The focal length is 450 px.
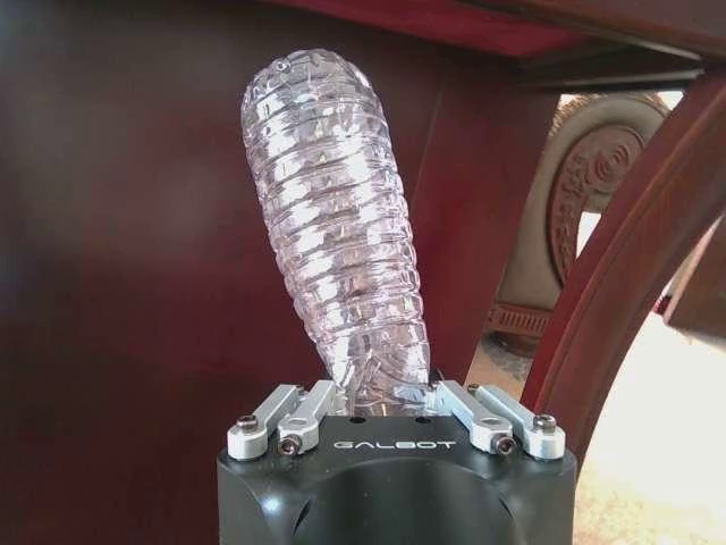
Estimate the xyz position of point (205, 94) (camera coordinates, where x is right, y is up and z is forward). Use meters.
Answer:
(-0.226, 0.271, 0.659)

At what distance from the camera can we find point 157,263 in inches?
29.12

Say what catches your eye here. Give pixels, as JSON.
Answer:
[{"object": "bottle", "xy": [340, 227]}]

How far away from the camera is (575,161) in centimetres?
105.5

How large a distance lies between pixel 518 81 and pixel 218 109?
44.5 centimetres

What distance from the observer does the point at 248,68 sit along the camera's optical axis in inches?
25.19

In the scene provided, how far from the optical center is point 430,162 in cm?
69.4

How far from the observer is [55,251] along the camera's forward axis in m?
0.703

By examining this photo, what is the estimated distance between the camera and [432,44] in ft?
2.079

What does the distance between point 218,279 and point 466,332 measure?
444 mm

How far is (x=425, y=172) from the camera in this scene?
69.9 cm

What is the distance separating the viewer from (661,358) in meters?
1.485

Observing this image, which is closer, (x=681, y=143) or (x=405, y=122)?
(x=681, y=143)

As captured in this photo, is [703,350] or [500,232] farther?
[703,350]

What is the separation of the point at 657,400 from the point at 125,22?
4.867 feet

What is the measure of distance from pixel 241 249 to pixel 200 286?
0.330ft

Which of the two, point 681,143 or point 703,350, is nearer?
point 681,143

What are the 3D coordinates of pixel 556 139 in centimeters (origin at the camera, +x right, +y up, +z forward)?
(46.7, 32.2, 103.5)
